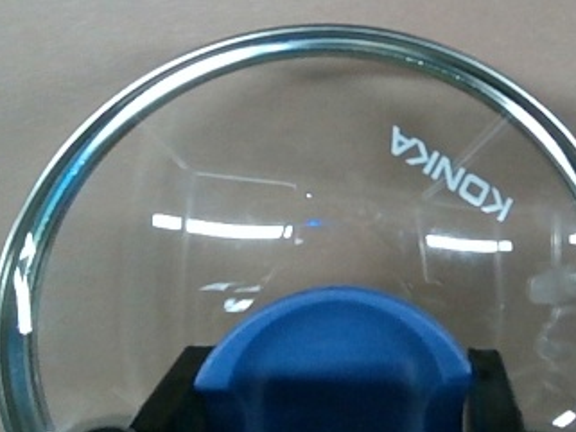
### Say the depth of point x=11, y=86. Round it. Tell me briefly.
It's 24 cm away.

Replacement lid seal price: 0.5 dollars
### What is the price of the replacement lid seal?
0.5 dollars

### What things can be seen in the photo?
A clear round lid with a shiny rim, a rounded blue piece with black parts beside it, and a plain brownish surface.

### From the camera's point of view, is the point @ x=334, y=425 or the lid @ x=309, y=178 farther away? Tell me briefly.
The lid is deeper.

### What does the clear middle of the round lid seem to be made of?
Clear glass

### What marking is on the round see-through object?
White letters reading KONKA

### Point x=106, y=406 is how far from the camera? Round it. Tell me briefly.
Approximately 24 cm.

